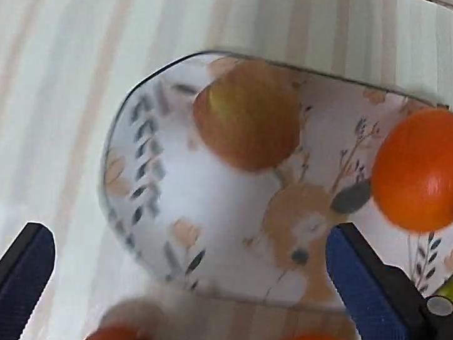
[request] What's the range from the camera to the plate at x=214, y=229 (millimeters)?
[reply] 257 mm.
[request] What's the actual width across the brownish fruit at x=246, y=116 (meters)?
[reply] 0.061 m.
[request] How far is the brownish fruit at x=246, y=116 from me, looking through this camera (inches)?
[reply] 8.4 in.
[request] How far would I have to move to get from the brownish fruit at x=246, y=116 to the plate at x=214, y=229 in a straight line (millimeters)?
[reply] 89 mm.
